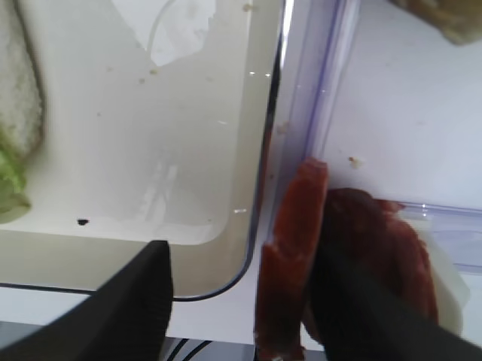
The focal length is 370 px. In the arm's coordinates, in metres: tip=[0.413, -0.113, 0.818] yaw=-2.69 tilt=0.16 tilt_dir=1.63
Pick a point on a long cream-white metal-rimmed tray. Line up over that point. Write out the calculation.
Long cream-white metal-rimmed tray: pixel (154, 86)
Going straight down, the gripper lands at: (248, 190)
Offset right in the image ~ -0.036 m
Offset up in the image ~ 0.045 m
Image right, in the arm's axes = (cos(yaw), sin(yaw)) = (cos(-2.69), sin(-2.69)) = (-0.900, -0.436)
Image up, in the arm's axes = (-sin(yaw), cos(yaw)) = (0.436, -0.900)
Move = offset right * image right + offset up * image up = -0.036 * (-0.900, -0.436) + 0.045 * (0.436, -0.900) = (0.052, -0.025) m
New position = tip + move = (0.413, -0.113) + (0.052, -0.025) = (0.465, -0.138) m
Distance to move = sqrt(0.052**2 + (-0.025)**2) = 0.058 m
Lined up already (within 0.02 m)? 0.058 >= 0.02, so no
